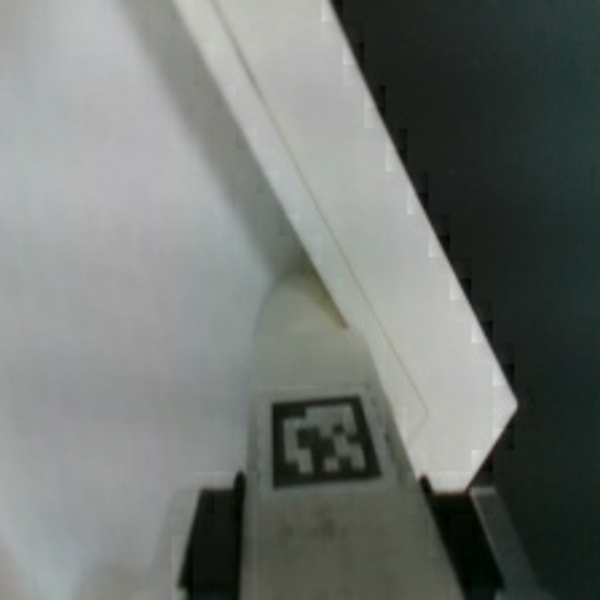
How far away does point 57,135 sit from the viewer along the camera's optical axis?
0.13 meters

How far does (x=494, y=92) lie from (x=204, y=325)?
10.5cm

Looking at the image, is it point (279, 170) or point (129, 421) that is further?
point (129, 421)

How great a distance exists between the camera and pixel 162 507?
6.08 inches

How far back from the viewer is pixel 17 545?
0.15 meters

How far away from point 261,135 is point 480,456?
0.09 m

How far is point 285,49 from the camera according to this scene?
104 mm

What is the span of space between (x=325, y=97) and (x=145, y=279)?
0.07m

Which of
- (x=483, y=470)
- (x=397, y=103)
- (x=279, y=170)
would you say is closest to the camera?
(x=279, y=170)

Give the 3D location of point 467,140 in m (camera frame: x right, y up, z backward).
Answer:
(0.054, 0.029, -0.140)

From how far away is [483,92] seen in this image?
0.14 m

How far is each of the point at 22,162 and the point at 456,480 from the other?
0.14 meters

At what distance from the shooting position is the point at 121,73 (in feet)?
0.41

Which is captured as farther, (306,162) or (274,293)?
(274,293)

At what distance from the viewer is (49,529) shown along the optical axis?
0.15 meters

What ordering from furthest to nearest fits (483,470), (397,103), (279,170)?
(483,470) → (397,103) → (279,170)

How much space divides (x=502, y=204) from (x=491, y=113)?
18 millimetres

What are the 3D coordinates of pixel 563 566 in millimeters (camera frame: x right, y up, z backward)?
(108, -64, -176)

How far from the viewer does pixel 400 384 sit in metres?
0.12

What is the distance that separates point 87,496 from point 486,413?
0.444 ft

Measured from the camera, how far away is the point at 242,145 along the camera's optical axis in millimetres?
133

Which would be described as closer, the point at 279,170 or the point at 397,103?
the point at 279,170

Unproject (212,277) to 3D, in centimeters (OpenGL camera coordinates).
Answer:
(-3.0, 0.3, -14.0)
